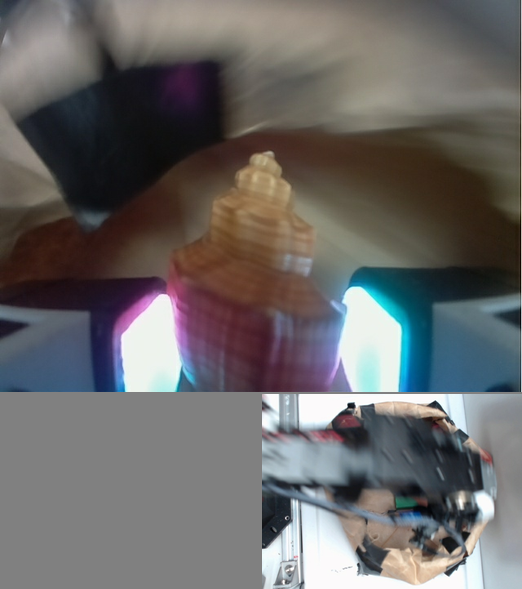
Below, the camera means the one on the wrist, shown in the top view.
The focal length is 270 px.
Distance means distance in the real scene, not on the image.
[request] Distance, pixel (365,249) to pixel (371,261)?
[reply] 0.7 cm
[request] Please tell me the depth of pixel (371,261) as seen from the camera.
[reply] 14.0 cm
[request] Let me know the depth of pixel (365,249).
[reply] 14.0 cm
